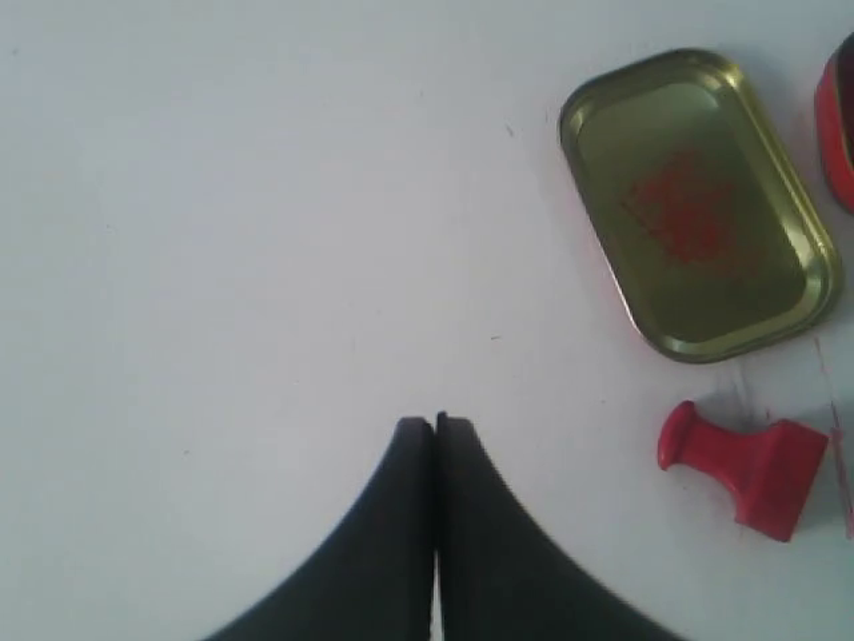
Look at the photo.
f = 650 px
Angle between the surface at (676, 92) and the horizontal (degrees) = 7 degrees
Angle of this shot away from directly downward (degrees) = 15 degrees
